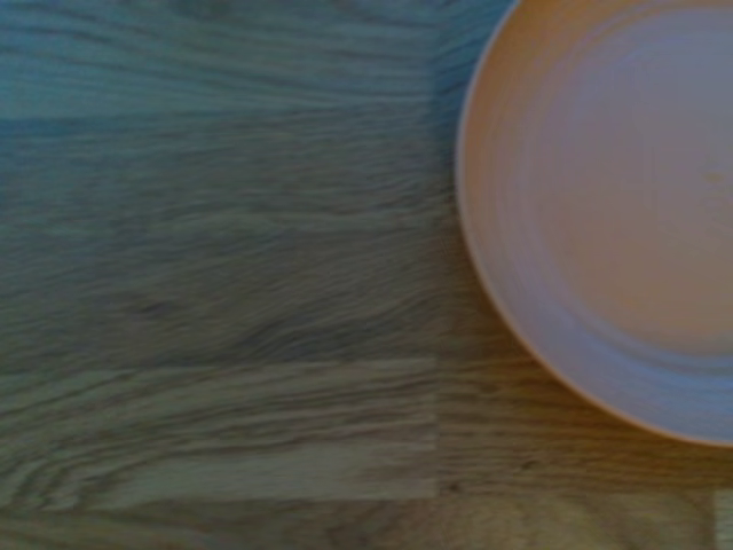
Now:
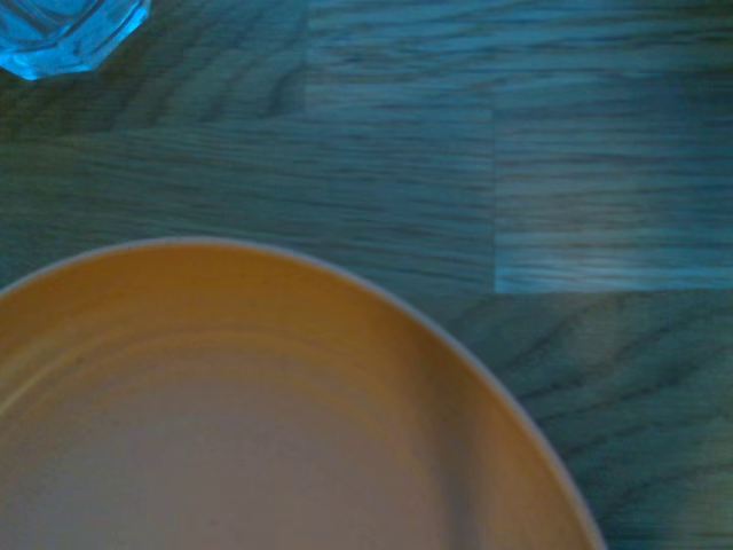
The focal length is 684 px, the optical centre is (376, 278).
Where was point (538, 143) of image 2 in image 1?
out of view
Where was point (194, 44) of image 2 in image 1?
out of view
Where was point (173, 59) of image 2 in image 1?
out of view
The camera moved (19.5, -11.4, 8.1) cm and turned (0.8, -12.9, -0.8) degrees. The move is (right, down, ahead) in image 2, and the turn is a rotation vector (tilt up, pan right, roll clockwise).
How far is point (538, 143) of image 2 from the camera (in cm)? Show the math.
In image 1: out of view, so can't triangulate
Depth ~ 15.7 cm
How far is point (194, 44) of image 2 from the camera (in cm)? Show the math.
In image 1: out of view, so can't triangulate
Depth ~ 18.5 cm
